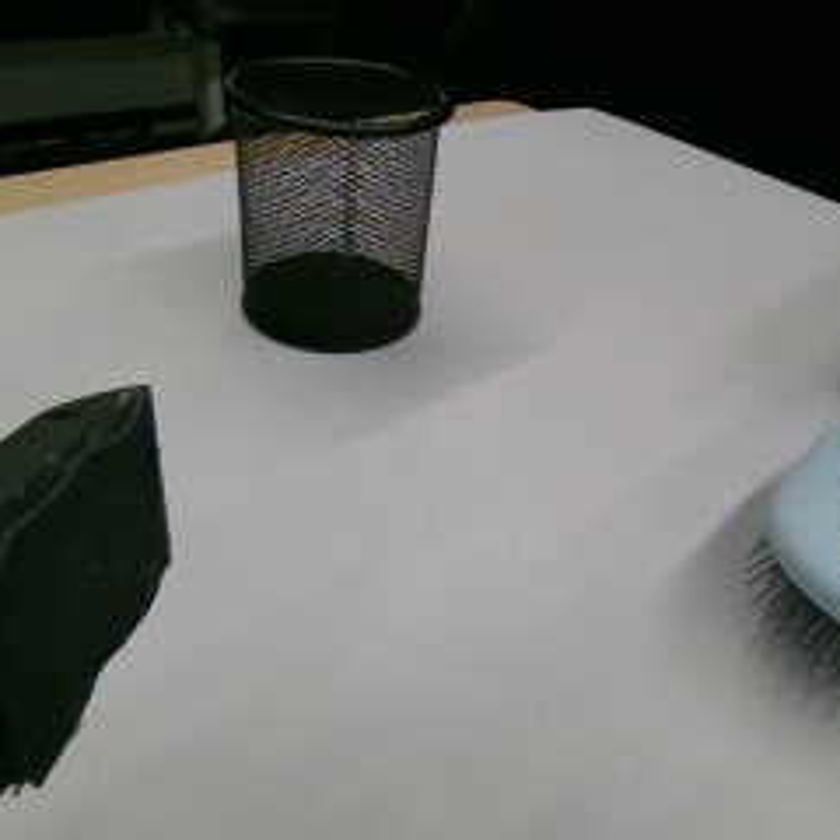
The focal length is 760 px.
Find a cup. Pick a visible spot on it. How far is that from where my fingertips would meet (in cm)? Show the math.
Where the fingertips would meet: at (525, 433), depth ≈ 11.2 cm
Cup: at (369, 176), depth ≈ 28.2 cm
Ahead = object depth - fingertip depth = 28.2 - 11.2 = 17.0 cm
Right of the fingertips ≈ -4.3 cm
Down from the fingertips ≈ -9.3 cm
Total distance = sqrt(ahead^2 + right^2 + down^2) = sqrt(17.0^2 + (-4.3)^2 + (-9.3)^2) = 19.8 cm
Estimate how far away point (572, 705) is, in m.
0.210
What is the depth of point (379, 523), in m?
0.255
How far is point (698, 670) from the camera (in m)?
0.224
